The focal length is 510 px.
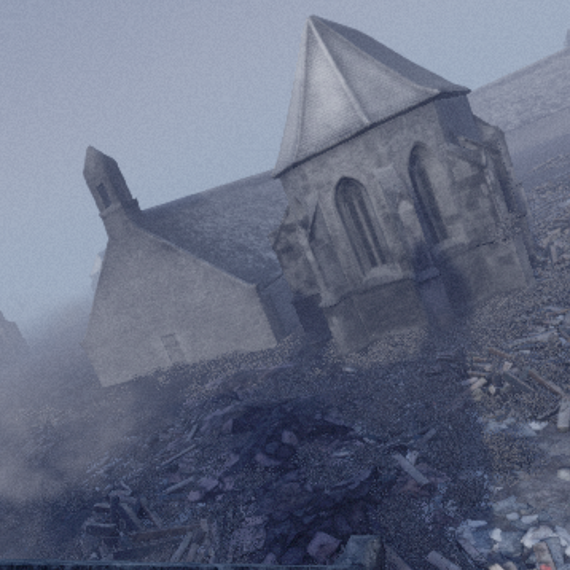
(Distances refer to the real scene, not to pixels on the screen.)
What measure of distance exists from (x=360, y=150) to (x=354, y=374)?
25.1 feet

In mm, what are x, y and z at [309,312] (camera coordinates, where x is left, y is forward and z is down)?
(-938, 22518, 1287)

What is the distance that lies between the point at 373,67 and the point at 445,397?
473 inches

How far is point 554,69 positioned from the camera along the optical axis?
6893cm

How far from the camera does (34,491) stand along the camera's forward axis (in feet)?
59.2

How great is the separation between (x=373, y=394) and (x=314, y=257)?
18.8 feet

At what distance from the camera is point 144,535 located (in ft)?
37.8

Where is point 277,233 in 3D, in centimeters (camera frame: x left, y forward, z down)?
(44, 2198, -211)

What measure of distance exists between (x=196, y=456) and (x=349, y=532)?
758 centimetres

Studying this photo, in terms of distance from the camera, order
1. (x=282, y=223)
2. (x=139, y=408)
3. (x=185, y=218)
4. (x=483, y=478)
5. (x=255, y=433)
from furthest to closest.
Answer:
(x=185, y=218), (x=139, y=408), (x=282, y=223), (x=255, y=433), (x=483, y=478)

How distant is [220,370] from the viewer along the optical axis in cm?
2392

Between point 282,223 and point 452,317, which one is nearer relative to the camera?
point 452,317

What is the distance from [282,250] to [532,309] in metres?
9.46

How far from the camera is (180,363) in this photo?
29.0m

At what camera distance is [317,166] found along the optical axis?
18948 millimetres

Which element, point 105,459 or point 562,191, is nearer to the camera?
point 105,459

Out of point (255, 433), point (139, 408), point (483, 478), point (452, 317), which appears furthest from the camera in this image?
point (139, 408)

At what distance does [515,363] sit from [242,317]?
46.7ft

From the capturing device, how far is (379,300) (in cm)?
1959

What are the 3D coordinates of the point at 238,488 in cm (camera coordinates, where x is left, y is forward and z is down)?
(128, 1307, 541)

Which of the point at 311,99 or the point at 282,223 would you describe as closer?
the point at 311,99

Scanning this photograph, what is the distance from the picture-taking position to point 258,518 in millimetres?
11045

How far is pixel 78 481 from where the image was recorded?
17.8 metres
